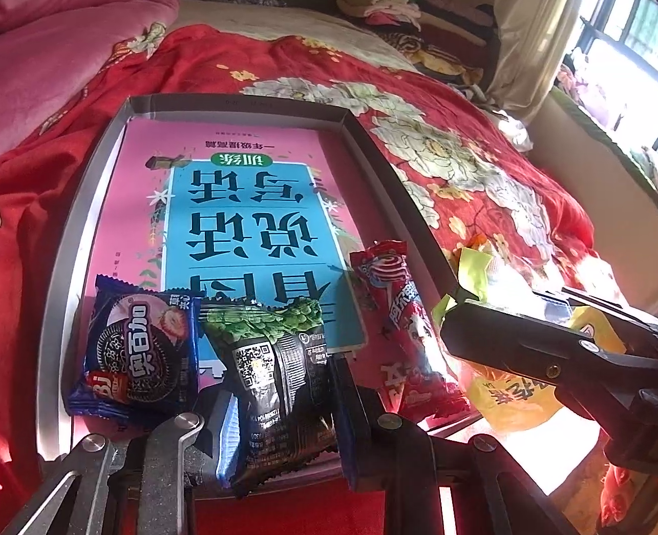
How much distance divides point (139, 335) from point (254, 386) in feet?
0.21

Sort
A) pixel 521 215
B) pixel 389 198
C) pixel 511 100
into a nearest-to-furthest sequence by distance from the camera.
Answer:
pixel 389 198 → pixel 521 215 → pixel 511 100

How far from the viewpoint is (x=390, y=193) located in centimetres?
25.1

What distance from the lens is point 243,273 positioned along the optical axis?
18.1 centimetres

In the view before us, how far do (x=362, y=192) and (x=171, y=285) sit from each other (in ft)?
0.57

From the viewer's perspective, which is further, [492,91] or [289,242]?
[492,91]

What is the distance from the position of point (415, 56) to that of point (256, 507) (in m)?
1.81

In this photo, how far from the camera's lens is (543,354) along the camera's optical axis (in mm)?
74

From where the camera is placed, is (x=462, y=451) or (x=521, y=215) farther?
(x=521, y=215)

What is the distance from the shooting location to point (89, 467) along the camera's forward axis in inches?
1.86

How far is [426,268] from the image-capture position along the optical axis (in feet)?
0.70

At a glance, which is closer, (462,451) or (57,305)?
(462,451)

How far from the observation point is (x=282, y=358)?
9.8 cm

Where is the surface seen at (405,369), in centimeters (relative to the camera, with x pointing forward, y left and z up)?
(17.7, -4.6, -5.9)

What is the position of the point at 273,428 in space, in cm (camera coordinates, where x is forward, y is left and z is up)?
(9.0, 1.7, -5.1)

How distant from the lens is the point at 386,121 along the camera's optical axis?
1.248 feet

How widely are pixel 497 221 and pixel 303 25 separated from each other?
1030 mm

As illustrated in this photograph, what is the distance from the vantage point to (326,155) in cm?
28.4

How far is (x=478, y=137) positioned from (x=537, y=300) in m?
0.49

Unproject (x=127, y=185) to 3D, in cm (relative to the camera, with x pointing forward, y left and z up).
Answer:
(19.1, 14.5, 6.2)

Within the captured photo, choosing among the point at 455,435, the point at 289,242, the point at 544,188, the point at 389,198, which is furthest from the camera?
the point at 544,188

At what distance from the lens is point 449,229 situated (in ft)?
0.88

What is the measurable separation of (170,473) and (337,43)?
1.01 metres
